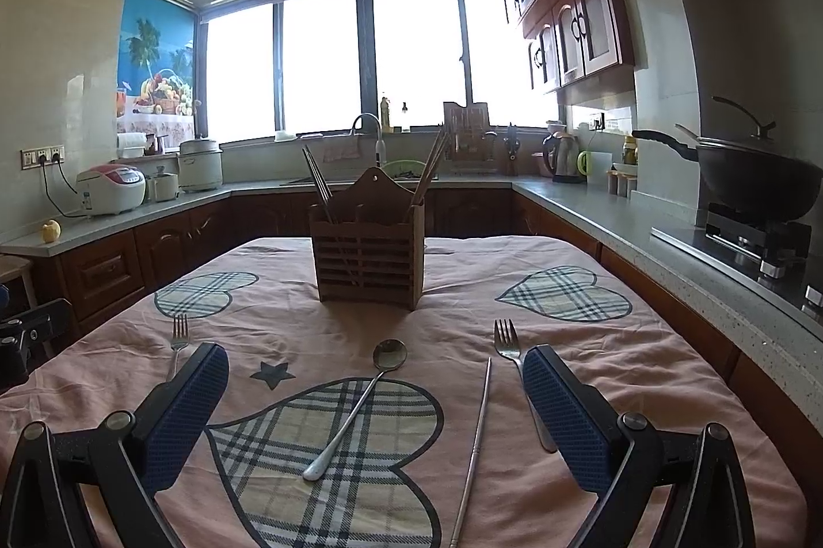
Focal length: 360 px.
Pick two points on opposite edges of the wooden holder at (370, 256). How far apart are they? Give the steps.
Real span ≈ 18.8 cm
Opposite edges: (365, 300), (367, 169)
Span in pixels = √((367 - 365)² + (300 - 169)²) = 131 px
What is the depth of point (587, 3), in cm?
94.3
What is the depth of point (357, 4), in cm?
207.1
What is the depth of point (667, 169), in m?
0.722
